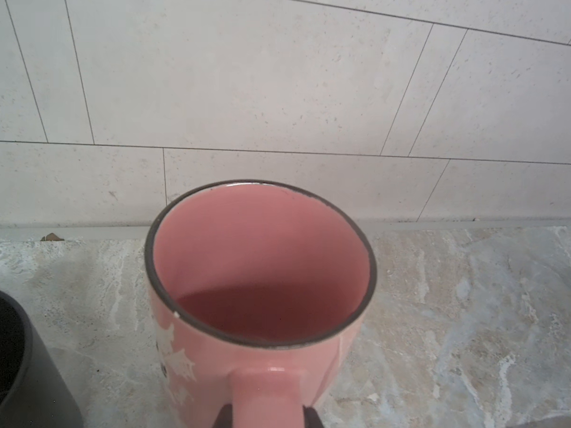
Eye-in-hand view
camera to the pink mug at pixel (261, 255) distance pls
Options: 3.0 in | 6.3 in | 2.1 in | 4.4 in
6.3 in
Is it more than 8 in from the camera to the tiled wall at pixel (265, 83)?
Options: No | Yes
Yes
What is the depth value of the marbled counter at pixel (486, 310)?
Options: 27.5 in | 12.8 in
12.8 in
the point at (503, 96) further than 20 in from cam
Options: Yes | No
No
